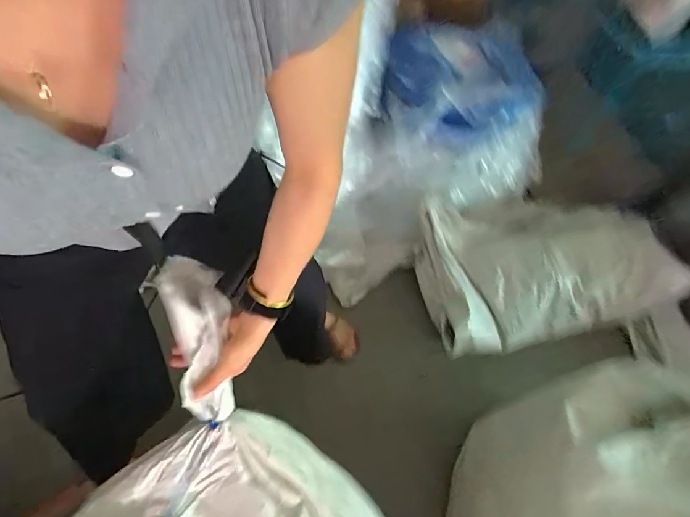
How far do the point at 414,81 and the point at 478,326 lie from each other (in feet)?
2.59

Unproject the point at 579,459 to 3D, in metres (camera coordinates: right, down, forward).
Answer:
(0.467, 0.401, 0.728)

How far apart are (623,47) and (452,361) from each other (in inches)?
39.10

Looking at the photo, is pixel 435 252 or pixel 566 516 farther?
pixel 435 252

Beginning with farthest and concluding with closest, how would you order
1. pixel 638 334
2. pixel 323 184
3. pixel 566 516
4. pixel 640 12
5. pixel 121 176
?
pixel 638 334 > pixel 640 12 > pixel 566 516 > pixel 323 184 > pixel 121 176

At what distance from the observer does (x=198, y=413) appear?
503 millimetres

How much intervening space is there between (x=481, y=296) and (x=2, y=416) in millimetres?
1291

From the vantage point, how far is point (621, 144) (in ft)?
3.47

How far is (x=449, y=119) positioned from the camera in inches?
43.14

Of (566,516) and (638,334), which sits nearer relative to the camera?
(566,516)

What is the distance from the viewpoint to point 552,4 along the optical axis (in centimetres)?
118.8

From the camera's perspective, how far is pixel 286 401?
117.0cm

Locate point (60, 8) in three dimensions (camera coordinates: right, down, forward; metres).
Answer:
(-0.116, -0.102, 0.150)

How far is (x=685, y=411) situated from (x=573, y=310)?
0.54m

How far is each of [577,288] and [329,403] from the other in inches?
33.43

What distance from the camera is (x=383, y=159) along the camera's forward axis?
112.3 cm

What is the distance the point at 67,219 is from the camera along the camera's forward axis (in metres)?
0.24

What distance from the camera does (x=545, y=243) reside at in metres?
1.12

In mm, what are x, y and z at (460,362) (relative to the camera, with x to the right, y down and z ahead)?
(342, 307, 1082)

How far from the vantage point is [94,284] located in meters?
0.58

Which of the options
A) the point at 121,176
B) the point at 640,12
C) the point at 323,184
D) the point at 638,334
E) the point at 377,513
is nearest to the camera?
the point at 121,176

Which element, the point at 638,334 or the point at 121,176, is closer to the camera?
the point at 121,176

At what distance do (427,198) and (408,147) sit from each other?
0.19 m
